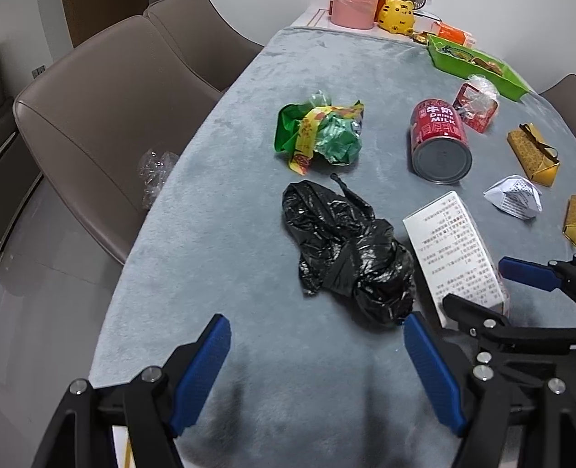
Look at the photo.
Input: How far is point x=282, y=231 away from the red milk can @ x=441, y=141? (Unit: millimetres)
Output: 175 mm.
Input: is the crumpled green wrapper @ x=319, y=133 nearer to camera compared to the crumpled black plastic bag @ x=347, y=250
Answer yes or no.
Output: No.
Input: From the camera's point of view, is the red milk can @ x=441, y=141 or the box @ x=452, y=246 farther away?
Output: The red milk can.
